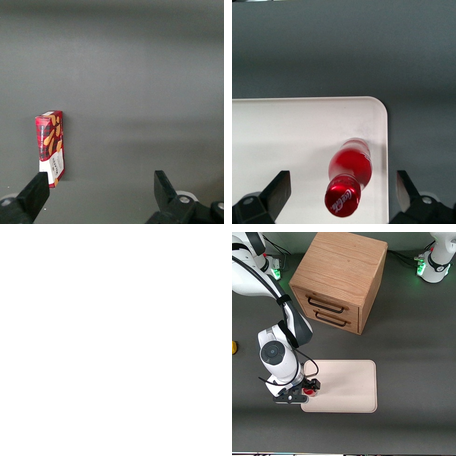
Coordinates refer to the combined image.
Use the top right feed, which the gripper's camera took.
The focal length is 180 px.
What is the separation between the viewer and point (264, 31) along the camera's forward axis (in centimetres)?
34.0

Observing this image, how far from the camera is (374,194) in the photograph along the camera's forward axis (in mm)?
313

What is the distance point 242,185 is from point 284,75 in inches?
8.51

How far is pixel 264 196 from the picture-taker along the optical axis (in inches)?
4.30

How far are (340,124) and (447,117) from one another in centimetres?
18.9

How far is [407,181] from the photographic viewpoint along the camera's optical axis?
11.7 centimetres

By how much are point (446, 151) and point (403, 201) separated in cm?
23.4

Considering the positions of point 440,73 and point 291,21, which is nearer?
point 440,73

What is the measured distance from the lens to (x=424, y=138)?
0.308 m

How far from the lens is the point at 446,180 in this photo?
0.302 meters

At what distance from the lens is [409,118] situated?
311 mm

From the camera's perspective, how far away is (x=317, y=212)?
0.321 meters

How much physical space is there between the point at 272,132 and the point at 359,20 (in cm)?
25.9

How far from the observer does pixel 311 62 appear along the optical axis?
0.331 m

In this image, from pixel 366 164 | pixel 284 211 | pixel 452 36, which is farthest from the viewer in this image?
pixel 284 211

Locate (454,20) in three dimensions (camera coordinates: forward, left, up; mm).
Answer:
(307, -197, 163)

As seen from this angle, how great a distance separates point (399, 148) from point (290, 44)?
0.899 ft

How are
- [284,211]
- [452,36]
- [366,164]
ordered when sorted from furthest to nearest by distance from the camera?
[284,211], [452,36], [366,164]

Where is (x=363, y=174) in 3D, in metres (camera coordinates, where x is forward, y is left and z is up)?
(0.186, -0.020, -0.065)

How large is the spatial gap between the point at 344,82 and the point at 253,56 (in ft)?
0.585

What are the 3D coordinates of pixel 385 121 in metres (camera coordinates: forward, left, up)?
(0.311, -0.072, -0.016)
